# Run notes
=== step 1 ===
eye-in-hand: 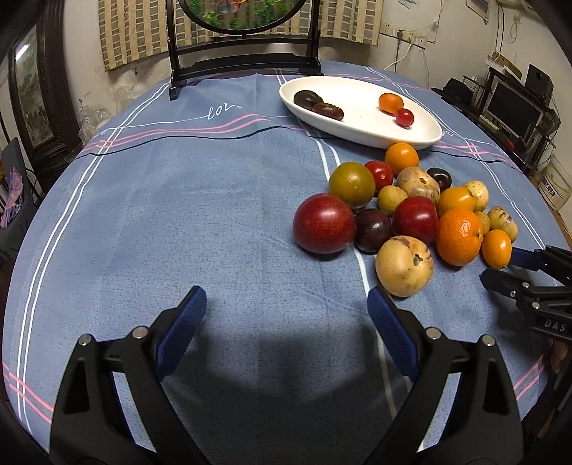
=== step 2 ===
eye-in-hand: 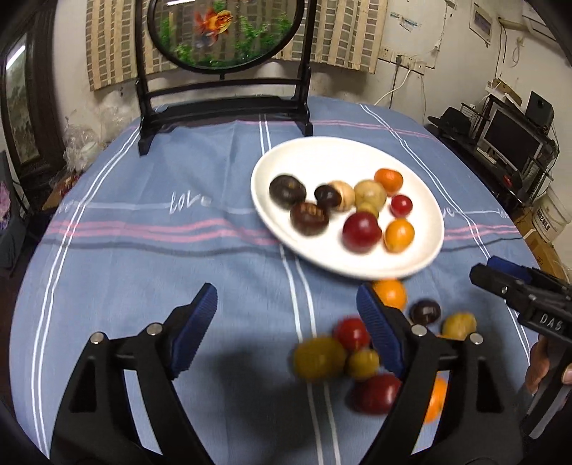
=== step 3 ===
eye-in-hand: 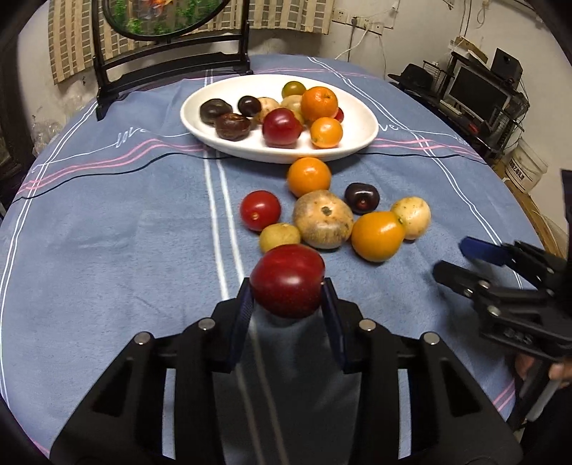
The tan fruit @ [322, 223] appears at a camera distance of 14.7 cm.
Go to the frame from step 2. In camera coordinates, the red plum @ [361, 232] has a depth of 20.6 cm.
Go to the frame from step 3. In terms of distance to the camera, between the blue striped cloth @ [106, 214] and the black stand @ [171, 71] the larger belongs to the black stand.
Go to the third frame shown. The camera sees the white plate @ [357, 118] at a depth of 27.7 cm.
